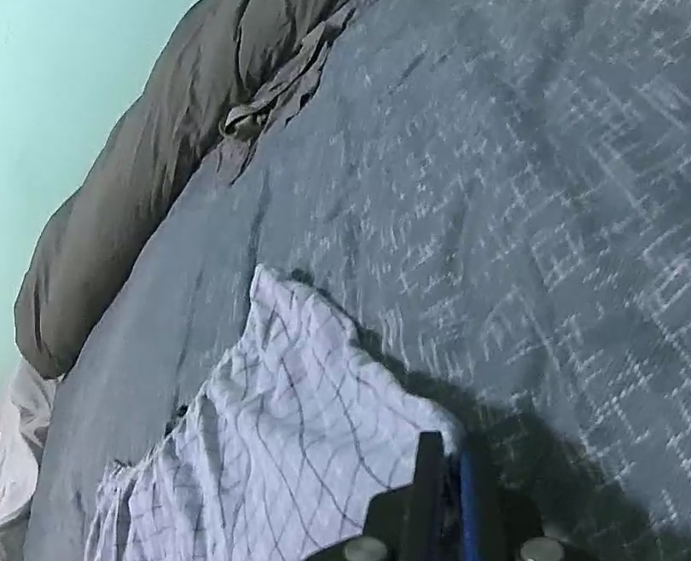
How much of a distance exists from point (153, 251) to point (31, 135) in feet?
2.175

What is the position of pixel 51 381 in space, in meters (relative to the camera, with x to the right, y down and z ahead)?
(-0.864, 0.267, 1.326)

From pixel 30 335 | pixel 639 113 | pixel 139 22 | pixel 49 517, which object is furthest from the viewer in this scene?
pixel 30 335

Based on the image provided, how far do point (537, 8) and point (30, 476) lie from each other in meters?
1.406

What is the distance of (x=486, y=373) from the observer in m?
0.153

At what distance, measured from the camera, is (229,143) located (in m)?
0.668

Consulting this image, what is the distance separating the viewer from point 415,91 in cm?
30.1

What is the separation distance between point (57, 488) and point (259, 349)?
0.748 meters

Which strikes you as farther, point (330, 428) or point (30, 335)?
point (30, 335)

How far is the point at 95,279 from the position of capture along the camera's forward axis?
97.1cm

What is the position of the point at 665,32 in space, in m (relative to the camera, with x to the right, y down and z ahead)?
(0.112, -0.095, 0.151)

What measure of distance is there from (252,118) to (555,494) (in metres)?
0.584

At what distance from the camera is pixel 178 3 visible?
3.157 ft

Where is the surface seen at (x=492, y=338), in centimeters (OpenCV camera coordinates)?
(4.6, 1.8, 15.8)

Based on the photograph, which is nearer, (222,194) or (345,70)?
(345,70)

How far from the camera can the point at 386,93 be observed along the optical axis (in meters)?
0.341

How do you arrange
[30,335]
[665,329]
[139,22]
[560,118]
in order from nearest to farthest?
[665,329]
[560,118]
[139,22]
[30,335]

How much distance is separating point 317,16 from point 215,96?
197 mm

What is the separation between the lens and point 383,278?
0.739ft

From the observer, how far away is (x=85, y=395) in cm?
83.7

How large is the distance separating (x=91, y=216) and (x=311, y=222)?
0.770 m

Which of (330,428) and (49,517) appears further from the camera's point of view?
(49,517)

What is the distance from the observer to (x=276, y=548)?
7.17 inches
